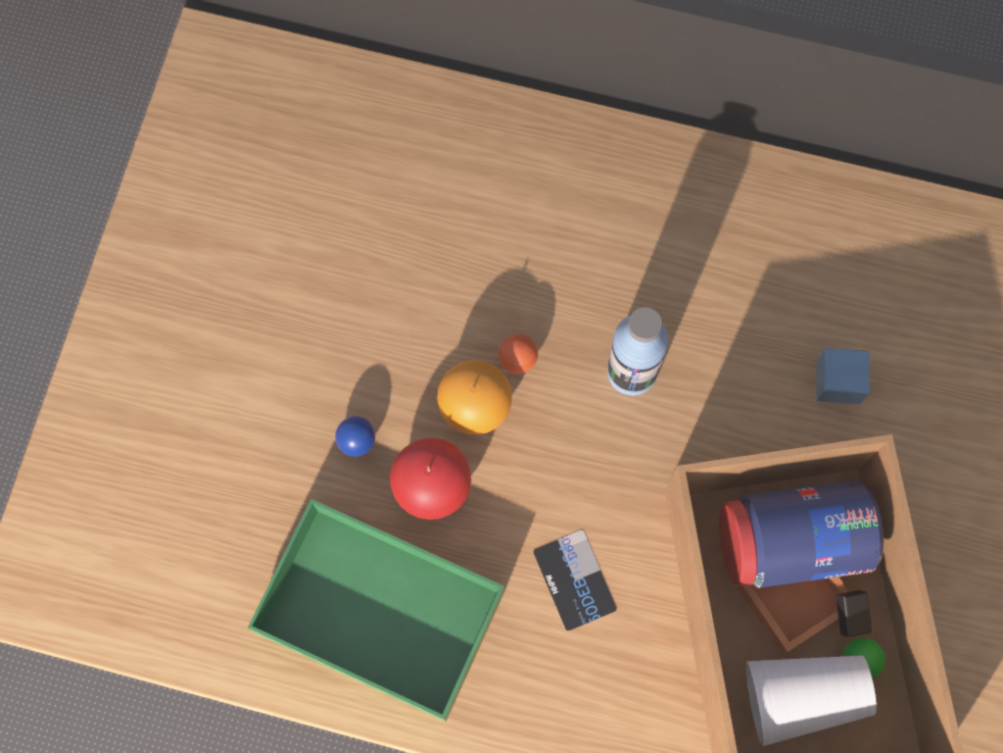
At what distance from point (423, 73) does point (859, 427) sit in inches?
23.27

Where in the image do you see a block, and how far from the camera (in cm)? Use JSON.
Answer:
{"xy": [842, 376], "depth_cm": 149.1}

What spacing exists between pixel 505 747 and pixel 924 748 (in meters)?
0.39

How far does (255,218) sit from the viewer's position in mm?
1588

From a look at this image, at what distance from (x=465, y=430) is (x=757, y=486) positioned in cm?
29.4

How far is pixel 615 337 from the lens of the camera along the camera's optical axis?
143.1 cm

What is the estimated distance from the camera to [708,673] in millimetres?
1380

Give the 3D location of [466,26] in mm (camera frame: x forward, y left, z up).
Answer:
(1568, 36, 360)

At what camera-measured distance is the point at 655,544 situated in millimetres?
1491

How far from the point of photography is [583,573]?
1.48 meters

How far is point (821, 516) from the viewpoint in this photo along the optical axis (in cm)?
138.0

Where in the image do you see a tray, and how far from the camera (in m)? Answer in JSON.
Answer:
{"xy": [377, 609], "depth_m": 1.472}

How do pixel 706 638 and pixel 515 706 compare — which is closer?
pixel 706 638

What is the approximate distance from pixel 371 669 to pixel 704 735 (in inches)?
12.71

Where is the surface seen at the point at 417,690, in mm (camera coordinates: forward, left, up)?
(1451, 80, -299)

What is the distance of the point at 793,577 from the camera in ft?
4.56

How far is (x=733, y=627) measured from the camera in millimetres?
1465

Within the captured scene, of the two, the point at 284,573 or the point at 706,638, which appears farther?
the point at 284,573
